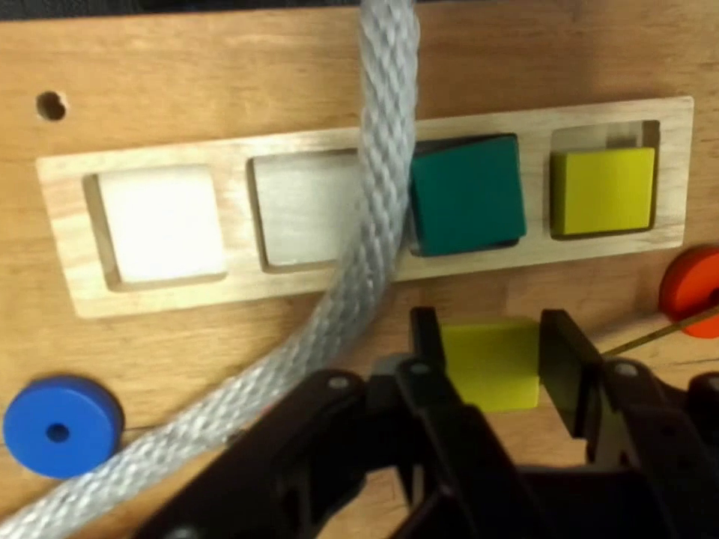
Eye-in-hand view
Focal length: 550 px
**Estimate how far point (x=423, y=414) lies from the red disc at (x=706, y=289) in the physical scene.**
About 16.0 cm.

**The wooden tray at (x=234, y=216) is how far from the green block at (x=467, y=197)?**
About 7.6 cm.

**which is deeper point (x=175, y=313) or the yellow square at (x=493, y=364)**
Point (x=175, y=313).

